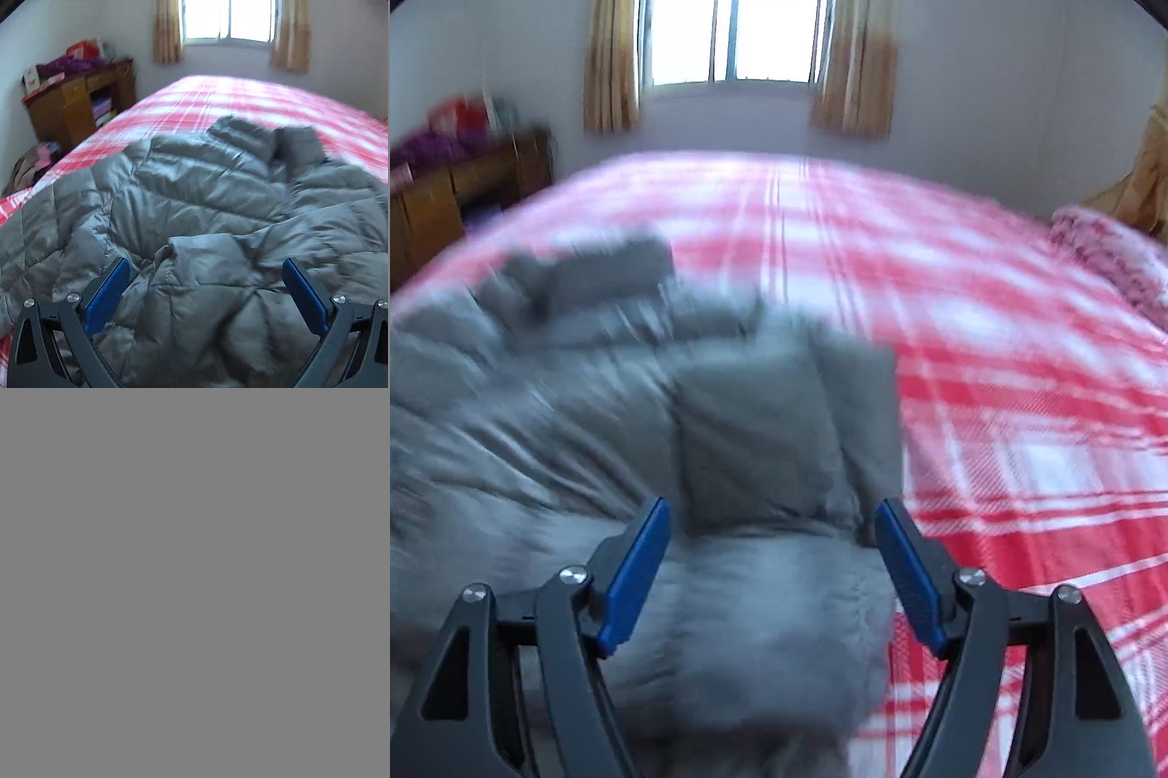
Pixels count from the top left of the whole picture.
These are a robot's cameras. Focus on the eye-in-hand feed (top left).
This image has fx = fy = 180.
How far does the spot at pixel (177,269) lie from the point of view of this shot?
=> 127 millimetres.
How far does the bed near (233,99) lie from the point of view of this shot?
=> 566 millimetres.
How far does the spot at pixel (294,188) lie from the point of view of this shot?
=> 209 millimetres.
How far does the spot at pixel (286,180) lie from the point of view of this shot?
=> 227 millimetres.
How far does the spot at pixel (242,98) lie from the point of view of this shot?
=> 577 millimetres.
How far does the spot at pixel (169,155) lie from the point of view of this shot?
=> 230 millimetres.
